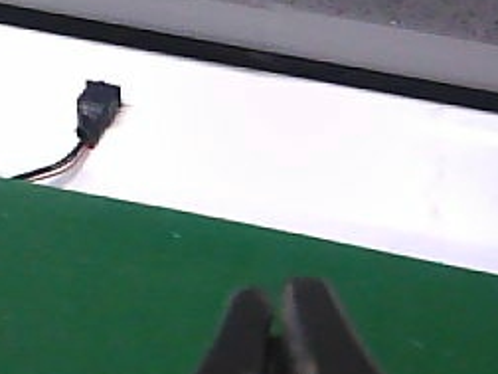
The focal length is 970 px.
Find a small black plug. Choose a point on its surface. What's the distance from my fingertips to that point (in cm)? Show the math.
Where the fingertips would meet: pixel (295, 363), depth ≈ 11.7 cm
Small black plug: pixel (99, 103), depth ≈ 53.3 cm
Ahead = object depth − fingertip depth = 53.3 − 11.7 = 41.6 cm
Right of the fingertips ≈ -9.6 cm
Down from the fingertips ≈ -2.8 cm
Straight-line distance = √(ahead² + right² + down²) = √(41.6² + (-9.6)² + (-2.8)²) = 42.8 cm
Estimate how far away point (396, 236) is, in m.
0.490
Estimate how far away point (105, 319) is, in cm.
36.3
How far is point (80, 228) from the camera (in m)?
0.393
